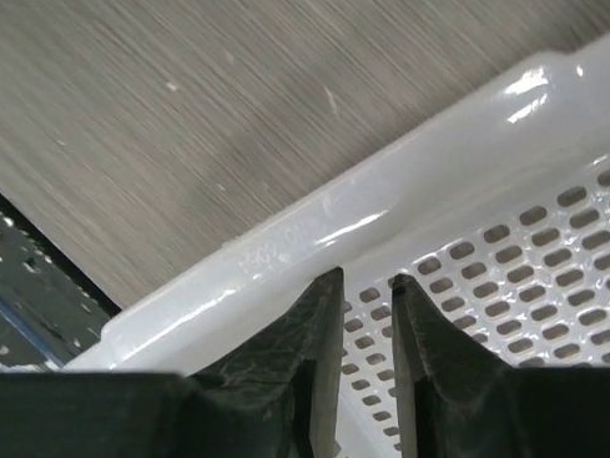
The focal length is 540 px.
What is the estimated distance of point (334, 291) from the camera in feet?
0.42

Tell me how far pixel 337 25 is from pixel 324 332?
14.1 cm

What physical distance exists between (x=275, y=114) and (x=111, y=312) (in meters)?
0.16

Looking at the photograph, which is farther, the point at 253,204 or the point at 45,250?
the point at 45,250

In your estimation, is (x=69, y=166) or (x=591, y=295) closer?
(x=591, y=295)

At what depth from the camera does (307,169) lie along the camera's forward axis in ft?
0.77

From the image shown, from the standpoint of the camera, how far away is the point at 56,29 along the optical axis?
10.42 inches

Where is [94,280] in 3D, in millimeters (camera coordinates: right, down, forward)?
(-115, 28, 317)

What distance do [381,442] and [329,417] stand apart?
0.17m

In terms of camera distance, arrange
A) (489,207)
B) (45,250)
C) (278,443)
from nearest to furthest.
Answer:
(278,443), (489,207), (45,250)

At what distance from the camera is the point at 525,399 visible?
0.03 m

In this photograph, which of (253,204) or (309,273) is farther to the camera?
(253,204)

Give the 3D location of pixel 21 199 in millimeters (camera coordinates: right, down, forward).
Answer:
(-153, -17, 317)

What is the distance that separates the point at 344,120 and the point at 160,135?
9.3 cm

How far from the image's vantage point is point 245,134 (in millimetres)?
241

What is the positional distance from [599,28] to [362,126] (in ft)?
0.30

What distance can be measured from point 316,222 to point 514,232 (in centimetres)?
11.0

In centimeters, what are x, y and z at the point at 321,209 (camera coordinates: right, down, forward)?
(0.4, -0.5, 13.2)

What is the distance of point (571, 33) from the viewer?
0.563 ft

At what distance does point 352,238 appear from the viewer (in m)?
0.13

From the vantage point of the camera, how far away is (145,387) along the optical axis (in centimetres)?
3.6

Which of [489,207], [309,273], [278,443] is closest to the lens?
[278,443]

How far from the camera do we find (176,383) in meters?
0.04
